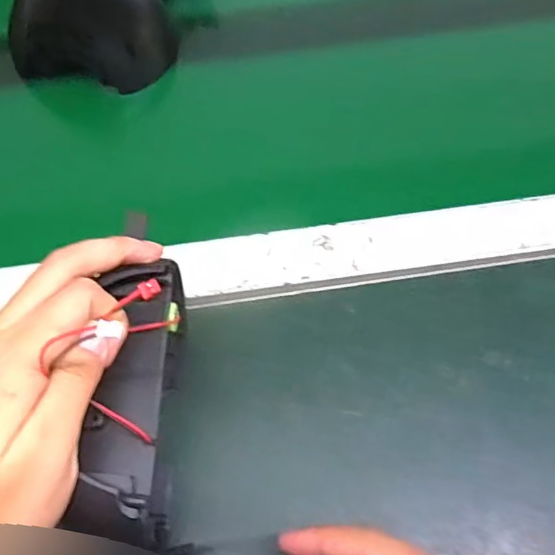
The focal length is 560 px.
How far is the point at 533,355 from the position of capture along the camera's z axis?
0.33m

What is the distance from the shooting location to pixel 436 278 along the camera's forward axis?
352 mm

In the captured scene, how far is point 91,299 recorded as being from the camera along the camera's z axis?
0.21 meters

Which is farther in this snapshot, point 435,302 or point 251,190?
point 251,190

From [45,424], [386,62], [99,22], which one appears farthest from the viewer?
[386,62]

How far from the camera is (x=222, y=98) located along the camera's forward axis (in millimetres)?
628

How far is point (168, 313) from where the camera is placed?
0.856 feet

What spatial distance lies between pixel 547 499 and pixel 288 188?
1.550ft

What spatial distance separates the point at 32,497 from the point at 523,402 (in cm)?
25.2

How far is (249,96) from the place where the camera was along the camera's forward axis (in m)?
0.64

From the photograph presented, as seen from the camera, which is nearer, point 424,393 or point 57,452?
point 57,452

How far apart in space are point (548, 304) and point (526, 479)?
104 mm

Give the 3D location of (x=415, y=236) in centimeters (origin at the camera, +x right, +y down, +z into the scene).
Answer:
(8.6, -2.6, 36.4)

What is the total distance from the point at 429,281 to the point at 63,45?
1.011 feet

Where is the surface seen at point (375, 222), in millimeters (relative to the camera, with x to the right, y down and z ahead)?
(63, -35, 370)

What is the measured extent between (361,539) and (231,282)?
0.16 meters

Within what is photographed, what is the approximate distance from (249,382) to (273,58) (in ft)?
1.43

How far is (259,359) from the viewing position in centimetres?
32.2

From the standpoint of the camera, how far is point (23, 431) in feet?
0.60

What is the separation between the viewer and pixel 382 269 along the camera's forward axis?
13.86 inches

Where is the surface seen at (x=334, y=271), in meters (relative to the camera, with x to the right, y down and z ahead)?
(0.034, -0.004, 0.350)

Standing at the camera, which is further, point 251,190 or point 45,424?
point 251,190

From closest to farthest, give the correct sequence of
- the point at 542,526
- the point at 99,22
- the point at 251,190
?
the point at 542,526, the point at 99,22, the point at 251,190
